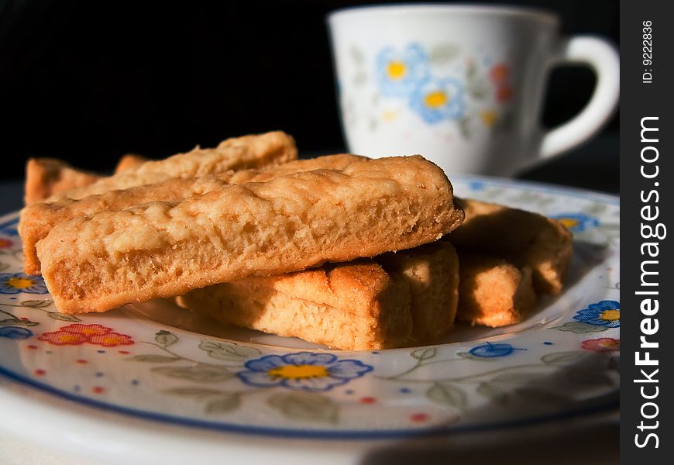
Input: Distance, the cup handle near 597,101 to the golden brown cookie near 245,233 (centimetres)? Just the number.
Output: 19.2
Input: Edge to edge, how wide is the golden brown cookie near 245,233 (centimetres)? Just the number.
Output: 1.9
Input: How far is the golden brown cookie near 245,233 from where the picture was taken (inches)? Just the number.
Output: 9.1
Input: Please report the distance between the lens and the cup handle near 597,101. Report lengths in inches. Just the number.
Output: 14.9
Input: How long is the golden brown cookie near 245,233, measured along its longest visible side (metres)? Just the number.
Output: 0.090
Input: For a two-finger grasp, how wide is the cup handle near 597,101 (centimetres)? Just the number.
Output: 2.7
